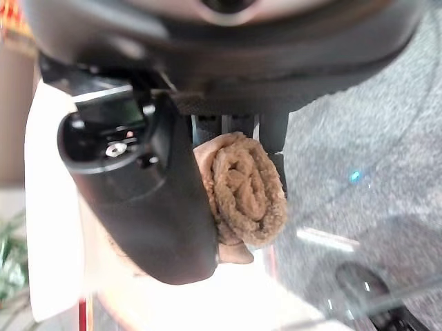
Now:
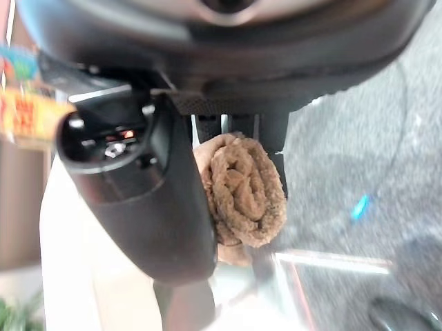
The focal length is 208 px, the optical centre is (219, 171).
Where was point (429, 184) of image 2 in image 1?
[430, 165]
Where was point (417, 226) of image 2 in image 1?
[405, 204]
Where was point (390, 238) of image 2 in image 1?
[375, 211]
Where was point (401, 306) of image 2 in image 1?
[368, 272]
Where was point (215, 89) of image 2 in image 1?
on the gripper
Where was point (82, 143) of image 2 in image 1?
on the gripper
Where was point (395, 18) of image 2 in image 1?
on the gripper
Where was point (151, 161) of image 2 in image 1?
on the gripper
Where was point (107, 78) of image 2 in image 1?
on the gripper
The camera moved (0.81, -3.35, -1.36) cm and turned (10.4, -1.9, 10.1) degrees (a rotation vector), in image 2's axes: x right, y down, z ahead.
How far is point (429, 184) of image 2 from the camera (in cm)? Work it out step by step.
In image 1: (430, 165)
Lens distortion: small
Corrected for the turn = (430, 165) rotated by (-10.4, 1.9, -10.1) degrees = (442, 164)
Parallax in y = 164 − 184 = -20 px
Pixels from centre = 164 − 171 = -7 px
Depth = (focal length × move down − pixels from centre × move ahead) / parallax = (208 × (-3.35) − (-7) × (-1.36)) / (-20) = (-696.8 − 9.52) / (-20) = -706.32 / (-20) = 35.3 cm
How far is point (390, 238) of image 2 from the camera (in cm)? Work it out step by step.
In image 1: (375, 211)
Lens distortion: small
Corrected for the turn = (375, 211) rotated by (-10.4, 1.9, -10.1) degrees = (401, 222)
Parallax in y = 222 − 238 = -16 px
Pixels from centre = 222 − 171 = 51 px
Depth = (focal length × move down − pixels from centre × move ahead) / parallax = (208 × (-3.35) − 51 × (-1.36)) / (-16) = (-696.8 − (-69.36)) / (-16) = -627.44 / (-16) = 39.2 cm
